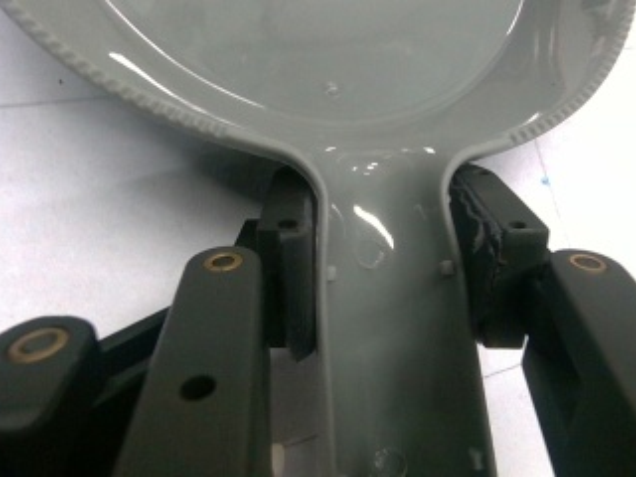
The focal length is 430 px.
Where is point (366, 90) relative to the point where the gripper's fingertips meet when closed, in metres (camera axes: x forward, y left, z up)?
(0.015, -0.001, 0.038)

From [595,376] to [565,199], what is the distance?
0.089m

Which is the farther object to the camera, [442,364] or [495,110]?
[495,110]

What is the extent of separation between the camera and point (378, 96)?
0.401ft

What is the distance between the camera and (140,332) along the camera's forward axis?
0.074m

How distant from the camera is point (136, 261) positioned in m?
0.104

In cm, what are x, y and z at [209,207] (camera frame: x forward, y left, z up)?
(10.9, 2.7, 0.8)

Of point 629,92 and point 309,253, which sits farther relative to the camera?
point 629,92

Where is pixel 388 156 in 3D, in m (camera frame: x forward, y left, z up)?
(0.101, -0.017, 0.019)

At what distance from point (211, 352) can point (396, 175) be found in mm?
60

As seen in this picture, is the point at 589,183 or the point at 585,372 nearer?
the point at 585,372

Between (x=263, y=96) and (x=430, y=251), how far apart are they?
2.40 inches

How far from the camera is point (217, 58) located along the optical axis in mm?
114

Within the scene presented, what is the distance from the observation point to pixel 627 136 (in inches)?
5.42

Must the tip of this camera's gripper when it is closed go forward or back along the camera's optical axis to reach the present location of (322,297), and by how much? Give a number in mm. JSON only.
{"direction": "back", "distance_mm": 21}

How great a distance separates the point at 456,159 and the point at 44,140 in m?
0.096

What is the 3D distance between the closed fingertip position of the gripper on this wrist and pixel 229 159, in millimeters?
39

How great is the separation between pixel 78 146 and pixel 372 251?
74mm

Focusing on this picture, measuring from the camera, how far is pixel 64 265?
101mm

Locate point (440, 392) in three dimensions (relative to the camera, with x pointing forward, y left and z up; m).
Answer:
(0.079, -0.023, -0.029)

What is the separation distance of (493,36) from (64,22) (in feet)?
0.387

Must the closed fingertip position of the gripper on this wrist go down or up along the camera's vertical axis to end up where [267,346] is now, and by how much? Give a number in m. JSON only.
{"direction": "down", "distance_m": 0.022}

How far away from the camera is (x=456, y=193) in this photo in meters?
0.094

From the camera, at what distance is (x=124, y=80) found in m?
0.085

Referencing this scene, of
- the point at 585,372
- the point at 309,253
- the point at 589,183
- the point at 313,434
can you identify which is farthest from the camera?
the point at 589,183

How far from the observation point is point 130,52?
0.103 meters

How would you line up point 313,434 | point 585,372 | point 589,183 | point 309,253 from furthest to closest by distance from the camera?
point 589,183 → point 313,434 → point 309,253 → point 585,372
